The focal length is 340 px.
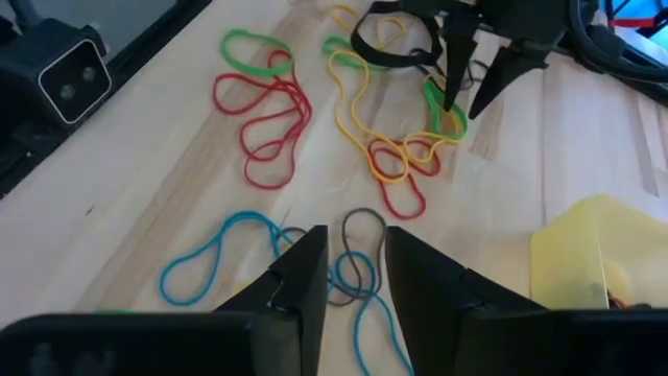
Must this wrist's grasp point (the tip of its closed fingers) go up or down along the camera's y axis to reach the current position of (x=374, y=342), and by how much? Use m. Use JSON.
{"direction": "down", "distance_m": 0.085}

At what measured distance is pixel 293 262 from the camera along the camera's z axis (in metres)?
0.077

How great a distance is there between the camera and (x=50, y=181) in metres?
0.208

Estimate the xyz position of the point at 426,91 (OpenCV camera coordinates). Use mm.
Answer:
(98, -98, 354)

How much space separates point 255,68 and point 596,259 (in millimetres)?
300

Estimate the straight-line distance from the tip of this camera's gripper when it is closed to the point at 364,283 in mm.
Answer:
141

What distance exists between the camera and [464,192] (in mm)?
308

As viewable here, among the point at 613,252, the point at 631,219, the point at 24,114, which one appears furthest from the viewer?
the point at 613,252

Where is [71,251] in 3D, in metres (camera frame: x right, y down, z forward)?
(-0.151, 0.038, 0.195)

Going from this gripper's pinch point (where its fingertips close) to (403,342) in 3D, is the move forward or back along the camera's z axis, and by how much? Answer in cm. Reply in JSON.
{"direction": "forward", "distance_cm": 12.1}

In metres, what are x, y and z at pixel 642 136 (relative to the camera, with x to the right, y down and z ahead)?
(0.415, -0.066, 0.451)

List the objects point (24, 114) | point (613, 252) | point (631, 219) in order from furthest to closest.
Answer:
point (613, 252) → point (631, 219) → point (24, 114)

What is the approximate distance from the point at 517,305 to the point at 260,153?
0.736ft

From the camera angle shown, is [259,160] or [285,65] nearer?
[259,160]

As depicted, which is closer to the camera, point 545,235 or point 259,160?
point 259,160

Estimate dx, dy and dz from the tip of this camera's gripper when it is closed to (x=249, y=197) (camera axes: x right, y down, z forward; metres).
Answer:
(-0.069, -0.010, 0.134)

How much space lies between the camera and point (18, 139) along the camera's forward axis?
21.1cm

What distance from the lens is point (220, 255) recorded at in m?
0.219

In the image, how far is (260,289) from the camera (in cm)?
6.4

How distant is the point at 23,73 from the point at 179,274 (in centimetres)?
13.6

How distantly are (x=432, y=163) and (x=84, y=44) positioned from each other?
0.272 m

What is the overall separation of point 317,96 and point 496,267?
0.211 m

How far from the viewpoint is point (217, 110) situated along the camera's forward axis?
0.877 feet

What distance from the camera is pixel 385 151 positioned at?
0.985ft

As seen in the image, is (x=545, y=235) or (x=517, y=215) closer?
(x=545, y=235)

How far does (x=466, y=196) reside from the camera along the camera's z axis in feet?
1.004

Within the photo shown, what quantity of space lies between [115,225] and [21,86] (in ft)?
0.294
